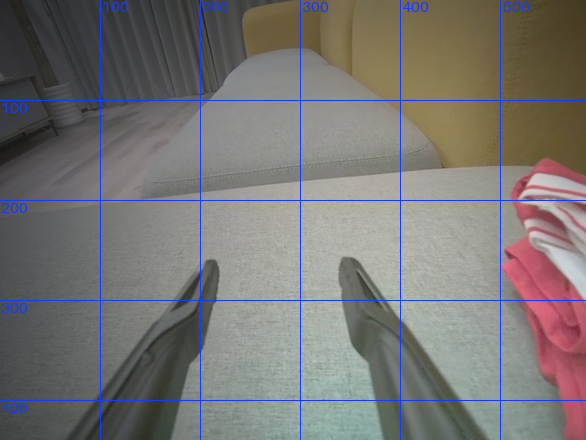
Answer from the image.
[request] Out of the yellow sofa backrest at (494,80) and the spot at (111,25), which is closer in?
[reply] yellow sofa backrest at (494,80)
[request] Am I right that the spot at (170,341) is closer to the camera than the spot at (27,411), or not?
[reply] Yes
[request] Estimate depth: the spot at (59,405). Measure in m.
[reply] 0.141
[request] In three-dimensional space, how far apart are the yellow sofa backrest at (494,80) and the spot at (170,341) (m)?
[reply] 0.547
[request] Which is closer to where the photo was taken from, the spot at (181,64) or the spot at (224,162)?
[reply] spot at (224,162)
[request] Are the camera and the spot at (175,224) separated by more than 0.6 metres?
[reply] No
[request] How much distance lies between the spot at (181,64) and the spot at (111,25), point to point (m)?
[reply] 0.762
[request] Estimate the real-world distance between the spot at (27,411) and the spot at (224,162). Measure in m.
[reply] 0.445
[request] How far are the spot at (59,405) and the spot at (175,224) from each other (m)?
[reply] 0.177
